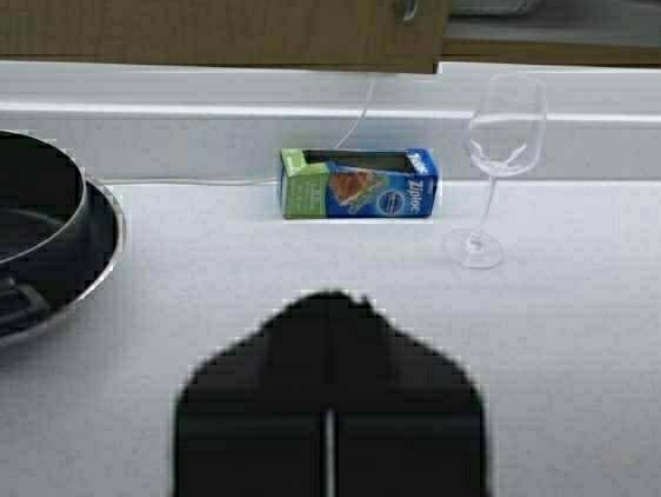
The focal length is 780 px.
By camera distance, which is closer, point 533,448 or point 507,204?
point 533,448

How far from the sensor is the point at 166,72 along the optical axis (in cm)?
87.7

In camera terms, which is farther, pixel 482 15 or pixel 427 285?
pixel 427 285

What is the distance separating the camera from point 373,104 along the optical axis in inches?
36.93

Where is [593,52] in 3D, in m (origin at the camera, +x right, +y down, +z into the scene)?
(0.191, -0.143, 0.568)

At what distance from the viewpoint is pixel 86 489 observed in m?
0.613

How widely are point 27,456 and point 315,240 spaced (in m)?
0.391

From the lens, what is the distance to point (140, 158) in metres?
0.935

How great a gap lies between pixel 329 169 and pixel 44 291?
350mm

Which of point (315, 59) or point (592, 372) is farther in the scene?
point (592, 372)

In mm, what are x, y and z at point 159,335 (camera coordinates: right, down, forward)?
(-166, 84, 754)

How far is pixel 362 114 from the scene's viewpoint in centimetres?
93.6

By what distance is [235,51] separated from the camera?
519 millimetres

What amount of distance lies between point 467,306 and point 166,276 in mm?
321

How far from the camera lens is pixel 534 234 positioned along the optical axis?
0.933 m

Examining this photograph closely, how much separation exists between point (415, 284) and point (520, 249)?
151mm

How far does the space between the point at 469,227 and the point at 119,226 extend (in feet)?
1.340

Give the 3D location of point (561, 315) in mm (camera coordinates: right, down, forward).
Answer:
(248, 71, 825)

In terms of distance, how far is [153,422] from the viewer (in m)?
0.670

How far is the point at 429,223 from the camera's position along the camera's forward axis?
934mm

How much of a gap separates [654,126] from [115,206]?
2.234ft
